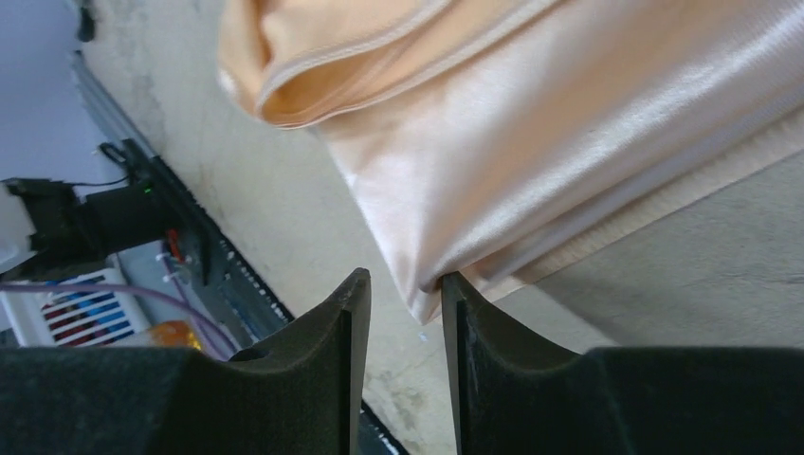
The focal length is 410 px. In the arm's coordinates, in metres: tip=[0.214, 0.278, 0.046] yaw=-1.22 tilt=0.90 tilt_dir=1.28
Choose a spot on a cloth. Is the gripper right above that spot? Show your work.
Cloth: at (509, 114)
Spot straight below the gripper: (428, 265)
Error right in the picture ~ 0.021 m
Error up in the picture ~ 0.056 m
Picture right, in the arm's axes = (cos(yaw), sin(yaw)) = (cos(-1.22), sin(-1.22)) = (0.344, -0.939)
Picture up, in the arm's axes = (-sin(yaw), cos(yaw)) = (0.939, 0.344)
Move = error right * picture right + error up * picture up = 0.021 * (0.344, -0.939) + 0.056 * (0.939, 0.344) = (0.060, 0.000) m
Target = tip + move = (0.214, 0.278) + (0.060, 0.000) = (0.274, 0.278) m
Distance to move = sqrt(0.060**2 + 0.000**2) = 0.060 m
Lined up (within 0.02 m)? 0.060 >= 0.02, so no
